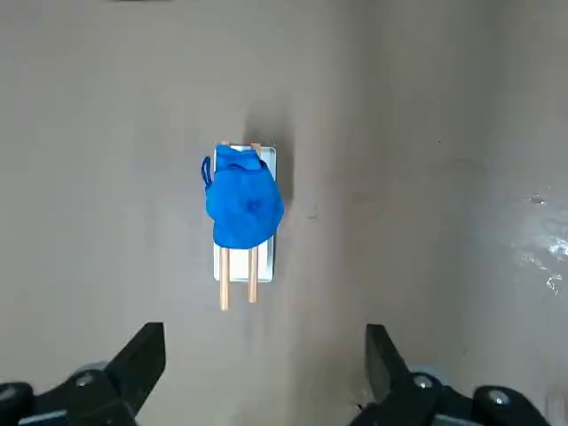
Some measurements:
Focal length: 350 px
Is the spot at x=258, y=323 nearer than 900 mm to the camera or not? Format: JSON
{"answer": true}
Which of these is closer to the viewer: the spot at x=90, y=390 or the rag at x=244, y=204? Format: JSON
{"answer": "spot at x=90, y=390"}
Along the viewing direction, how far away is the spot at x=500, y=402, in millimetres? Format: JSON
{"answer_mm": 87}
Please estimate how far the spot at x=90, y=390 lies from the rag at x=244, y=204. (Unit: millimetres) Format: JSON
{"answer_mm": 368}
